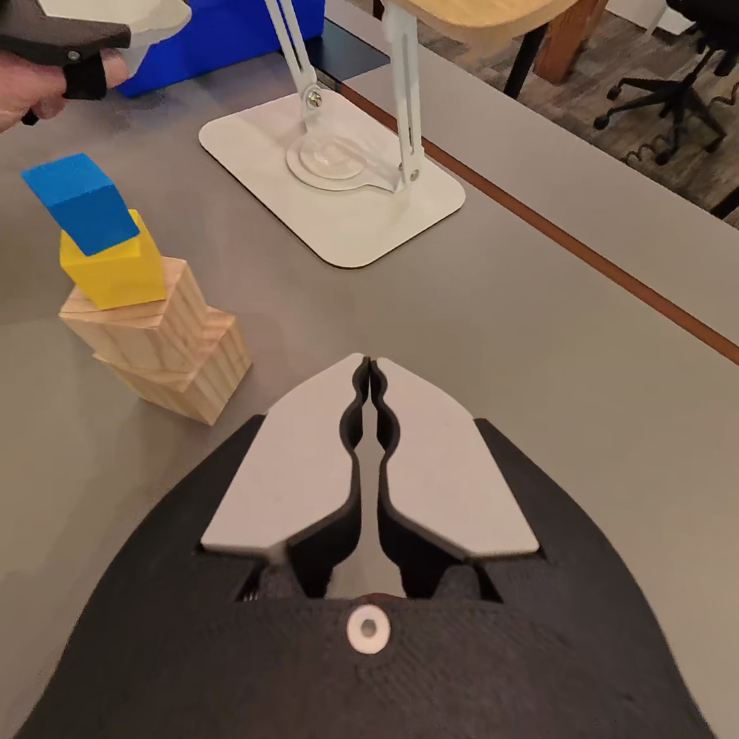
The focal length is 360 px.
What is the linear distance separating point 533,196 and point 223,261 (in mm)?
303

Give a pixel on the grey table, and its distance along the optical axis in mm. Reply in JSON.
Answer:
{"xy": [495, 323], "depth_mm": 281}

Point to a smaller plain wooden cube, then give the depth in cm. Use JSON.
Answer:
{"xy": [151, 323], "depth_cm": 14.5}

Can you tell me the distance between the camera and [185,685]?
0.043m

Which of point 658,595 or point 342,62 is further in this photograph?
point 342,62

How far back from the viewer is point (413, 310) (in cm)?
27.8

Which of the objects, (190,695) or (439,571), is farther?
(439,571)

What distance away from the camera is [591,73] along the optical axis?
7.665 feet

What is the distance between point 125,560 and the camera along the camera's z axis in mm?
61

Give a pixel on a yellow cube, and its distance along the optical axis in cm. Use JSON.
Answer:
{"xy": [114, 268], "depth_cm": 13.1}

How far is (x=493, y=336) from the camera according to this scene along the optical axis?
0.275m

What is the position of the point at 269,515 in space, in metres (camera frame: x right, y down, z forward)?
(-0.020, 0.029, 0.069)

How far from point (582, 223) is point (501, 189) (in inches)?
3.33

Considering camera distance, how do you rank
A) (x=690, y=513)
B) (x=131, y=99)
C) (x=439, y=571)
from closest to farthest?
1. (x=439, y=571)
2. (x=690, y=513)
3. (x=131, y=99)

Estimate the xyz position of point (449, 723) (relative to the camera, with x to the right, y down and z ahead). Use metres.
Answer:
(0.009, 0.042, 0.041)

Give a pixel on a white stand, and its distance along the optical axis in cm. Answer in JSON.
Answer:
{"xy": [334, 195], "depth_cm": 32.4}

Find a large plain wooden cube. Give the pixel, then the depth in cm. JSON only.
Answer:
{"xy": [192, 383], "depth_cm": 17.7}

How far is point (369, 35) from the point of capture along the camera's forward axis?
19.20 inches

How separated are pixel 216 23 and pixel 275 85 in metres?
0.070

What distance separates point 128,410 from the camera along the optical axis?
0.707 ft

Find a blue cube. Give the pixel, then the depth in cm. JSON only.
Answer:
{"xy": [82, 204], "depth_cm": 11.4}

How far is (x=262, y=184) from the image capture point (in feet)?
1.051

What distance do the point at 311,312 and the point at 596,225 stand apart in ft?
0.968
